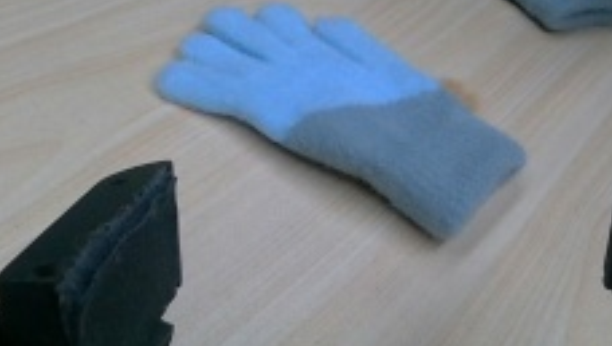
(1) Compute the depth of the spot at pixel [358, 38] in camera coordinates.
1. 23.8 cm 2. 12.9 cm
Solution: 1.
(2) How far apart are the spot at pixel [55, 202] and the spot at pixel [573, 156] in real space, point to point?
1. 18.9 cm 2. 27.5 cm 3. 12.9 cm
Solution: 1.
(3) Say how far the spot at pixel [358, 38] is from the spot at pixel [165, 135].
1. 8.9 cm 2. 2.4 cm 3. 5.8 cm 4. 3.7 cm
Solution: 1.
(4) Which has the larger depth value, the spot at pixel [55, 202] or the spot at pixel [310, 87]?
1. the spot at pixel [55, 202] 2. the spot at pixel [310, 87]
Solution: 2.
(5) Quick check: how far is the spot at pixel [73, 151] from the spot at pixel [310, 87]?
1. 8.3 cm 2. 14.2 cm
Solution: 1.
(6) Range to the spot at pixel [73, 151]?
1. 19.2 cm 2. 10.6 cm 3. 35.0 cm 4. 5.8 cm
Solution: 1.
(7) How much distance separates the camera from the spot at pixel [573, 156]?
1. 79.9 cm 2. 22.6 cm 3. 42.5 cm 4. 12.0 cm
Solution: 2.
